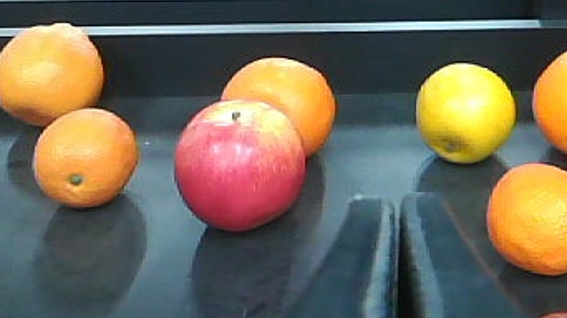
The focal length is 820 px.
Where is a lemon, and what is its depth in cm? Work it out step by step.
Location: (466, 105)
Opposite edges: (430, 77), (500, 147)
Span in the image = √((500 − 430)² + (147 − 77)²) = 99 px
Physical span ≈ 8.3 cm
Depth = focal length × physical span ÷ span in the image = 820 × 8.3 ÷ 99 = 68.7 cm
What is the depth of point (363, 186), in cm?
67.5
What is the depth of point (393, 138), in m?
0.751
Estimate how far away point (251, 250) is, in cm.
59.6
